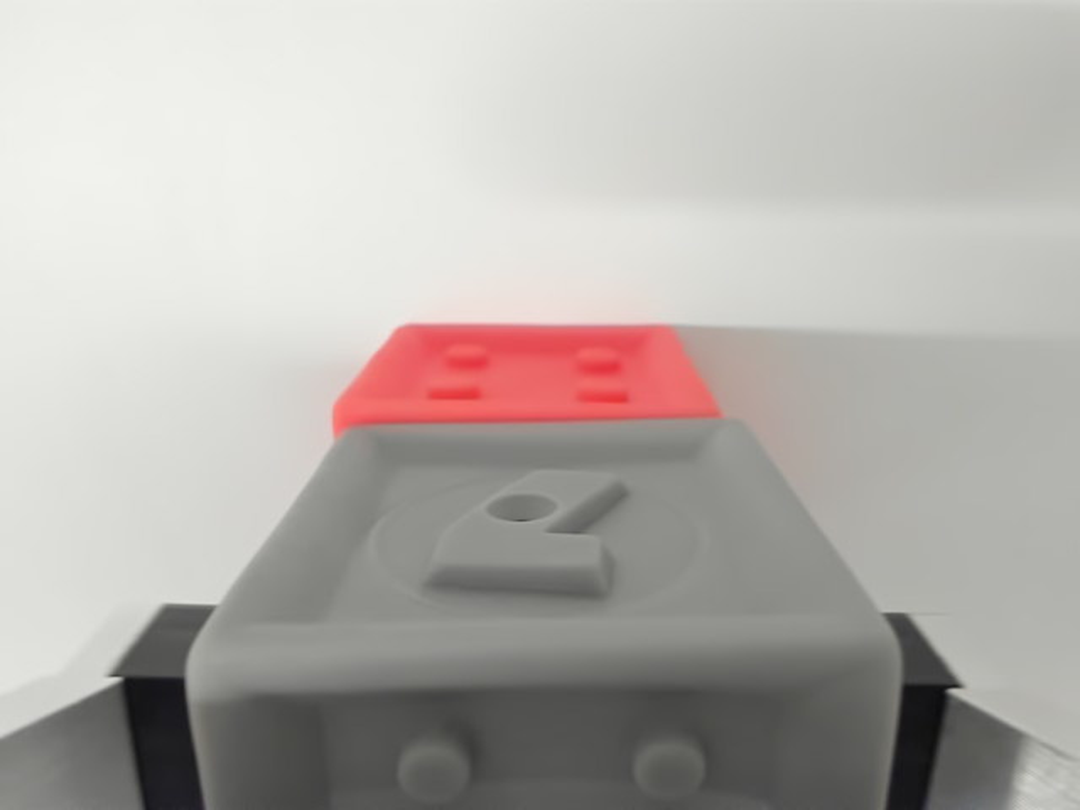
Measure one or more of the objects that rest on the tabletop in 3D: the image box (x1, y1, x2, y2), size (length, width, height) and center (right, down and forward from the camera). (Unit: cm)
1. red plastic block: [334, 326, 721, 434], [5.3, 0.5, 5.0], [-0.2, -0.7, 14.4] cm

